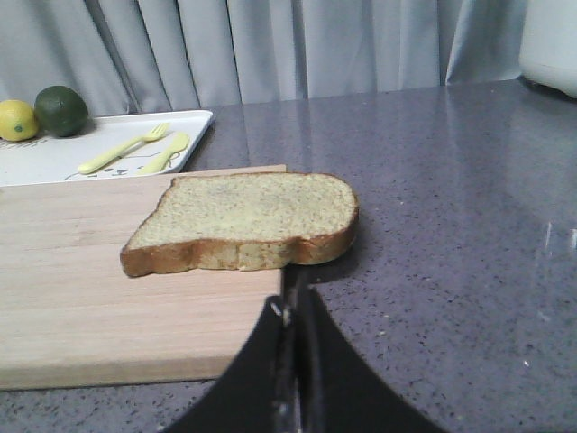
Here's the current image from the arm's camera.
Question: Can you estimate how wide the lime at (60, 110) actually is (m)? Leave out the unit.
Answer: 0.064

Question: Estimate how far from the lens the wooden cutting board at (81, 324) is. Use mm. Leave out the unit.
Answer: 233

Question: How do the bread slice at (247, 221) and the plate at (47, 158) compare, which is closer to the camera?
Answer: bread slice

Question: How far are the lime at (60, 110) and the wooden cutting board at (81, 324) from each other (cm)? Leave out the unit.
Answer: 46.3

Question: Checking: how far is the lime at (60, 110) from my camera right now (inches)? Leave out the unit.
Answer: 23.8

